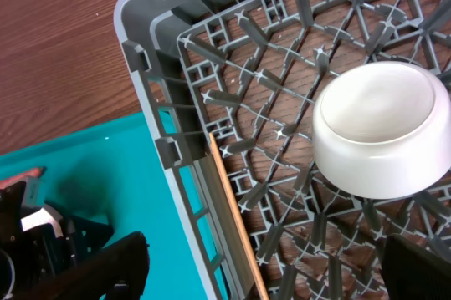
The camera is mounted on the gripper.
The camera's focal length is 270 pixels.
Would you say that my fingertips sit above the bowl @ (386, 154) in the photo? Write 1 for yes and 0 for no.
0
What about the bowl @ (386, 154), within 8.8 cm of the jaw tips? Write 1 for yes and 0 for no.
0
